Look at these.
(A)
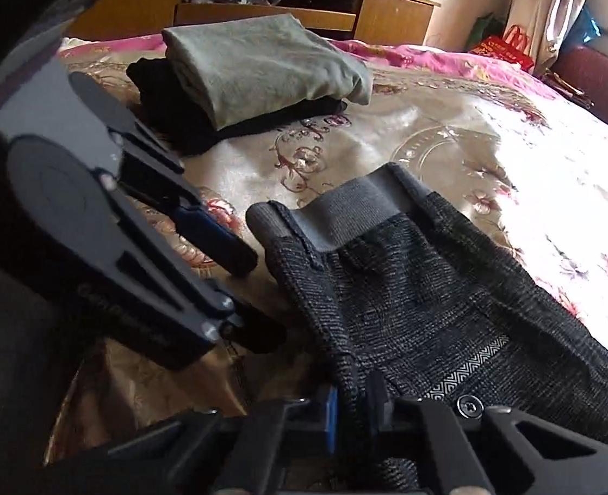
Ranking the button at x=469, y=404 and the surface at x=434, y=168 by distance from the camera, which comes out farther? The surface at x=434, y=168
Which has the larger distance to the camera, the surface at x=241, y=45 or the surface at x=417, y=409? The surface at x=241, y=45
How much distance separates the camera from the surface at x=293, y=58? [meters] 0.440 meters
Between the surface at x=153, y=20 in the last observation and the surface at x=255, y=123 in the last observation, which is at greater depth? The surface at x=153, y=20 in the last observation
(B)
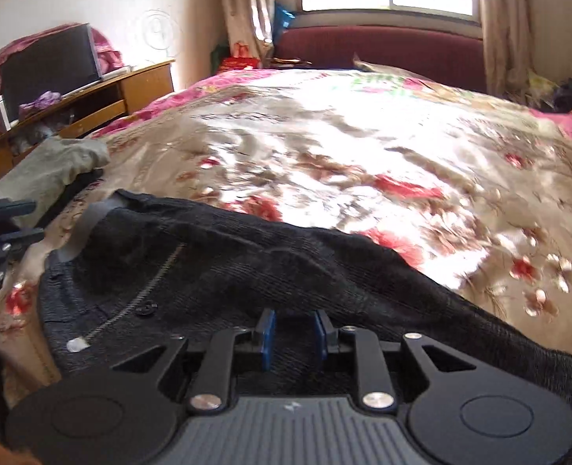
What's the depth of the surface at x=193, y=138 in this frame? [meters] 0.499 meters
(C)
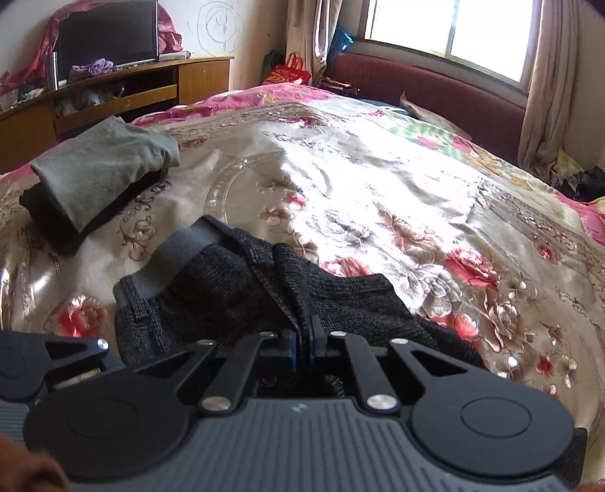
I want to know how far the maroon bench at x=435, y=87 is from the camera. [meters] 1.662 meters
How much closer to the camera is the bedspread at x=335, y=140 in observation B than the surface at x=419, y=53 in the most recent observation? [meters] 1.216 meters
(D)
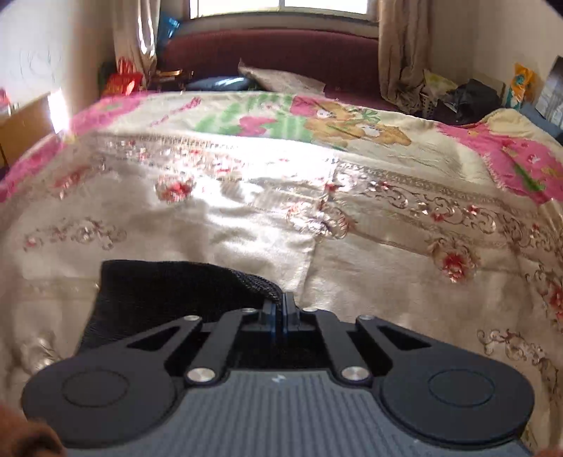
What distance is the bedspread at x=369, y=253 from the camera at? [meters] 0.325 meters
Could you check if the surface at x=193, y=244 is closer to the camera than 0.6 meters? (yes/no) Yes
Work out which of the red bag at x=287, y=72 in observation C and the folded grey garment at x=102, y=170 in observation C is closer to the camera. The folded grey garment
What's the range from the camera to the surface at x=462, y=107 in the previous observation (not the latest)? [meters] 1.615 meters
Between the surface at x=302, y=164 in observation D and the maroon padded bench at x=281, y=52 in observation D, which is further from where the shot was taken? The maroon padded bench at x=281, y=52 in observation D
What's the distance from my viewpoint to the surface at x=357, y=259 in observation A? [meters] 0.240 meters
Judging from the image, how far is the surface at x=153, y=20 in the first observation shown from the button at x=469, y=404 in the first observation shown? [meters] 1.314 meters
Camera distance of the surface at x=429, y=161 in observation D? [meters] 0.522 meters
